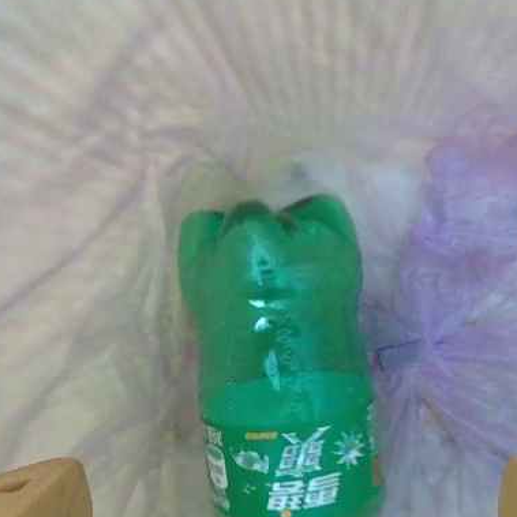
Question: Is the liner leftward or rightward of the gripper? Tell me briefly.
Answer: Hmm, left.

Question: What's the fingertip-to-target distance if the target is the green Sprite bottle? Tell me briefly.
Answer: It's 6.2 cm.

Question: tcp to the liner along the approach axis, how far
Tell me briefly.
Answer: Estimated 4.4 cm.

